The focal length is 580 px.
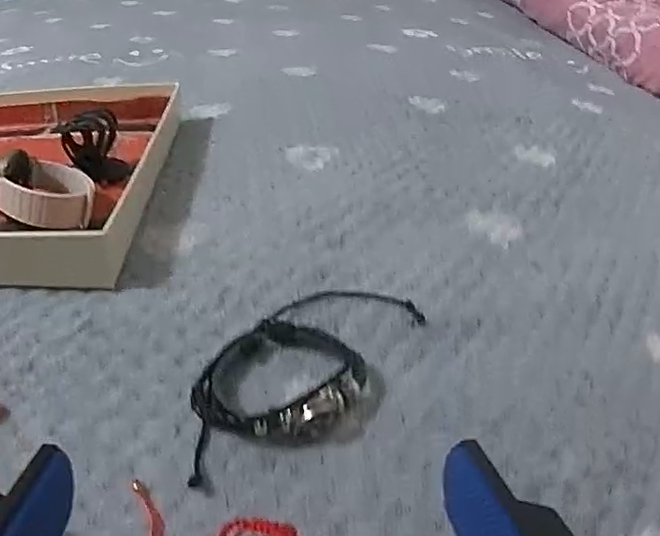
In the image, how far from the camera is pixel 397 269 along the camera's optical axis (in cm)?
31.2

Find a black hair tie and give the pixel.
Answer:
(89, 138)

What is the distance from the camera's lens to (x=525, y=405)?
0.234 metres

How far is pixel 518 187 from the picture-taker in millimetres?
399

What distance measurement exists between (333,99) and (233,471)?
0.404m

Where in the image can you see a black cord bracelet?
[282, 393]

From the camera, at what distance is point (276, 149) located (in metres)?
0.429

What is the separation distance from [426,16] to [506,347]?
81.7 cm

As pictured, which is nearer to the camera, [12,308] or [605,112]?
[12,308]

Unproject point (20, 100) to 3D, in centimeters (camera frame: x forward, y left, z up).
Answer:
(45.2, 27.3, 15.4)

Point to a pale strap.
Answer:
[47, 190]

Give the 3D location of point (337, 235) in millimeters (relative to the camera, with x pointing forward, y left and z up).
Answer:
(337, -4, 19)

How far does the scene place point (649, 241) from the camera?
13.80 inches

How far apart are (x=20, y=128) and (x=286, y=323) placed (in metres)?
0.359

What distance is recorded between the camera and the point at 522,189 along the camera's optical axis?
39.9cm

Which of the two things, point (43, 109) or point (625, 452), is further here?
point (43, 109)

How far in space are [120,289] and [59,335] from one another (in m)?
0.043

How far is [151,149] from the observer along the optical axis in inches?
14.08

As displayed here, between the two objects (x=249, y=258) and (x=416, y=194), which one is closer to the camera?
(x=249, y=258)

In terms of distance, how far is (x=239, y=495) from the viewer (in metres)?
0.194
